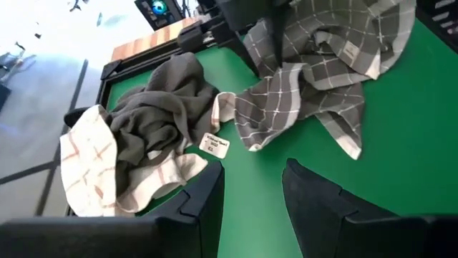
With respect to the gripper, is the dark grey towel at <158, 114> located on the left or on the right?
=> left
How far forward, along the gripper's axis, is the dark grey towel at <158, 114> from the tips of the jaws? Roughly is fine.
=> 29 centimetres
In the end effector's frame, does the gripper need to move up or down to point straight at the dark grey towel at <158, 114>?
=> down
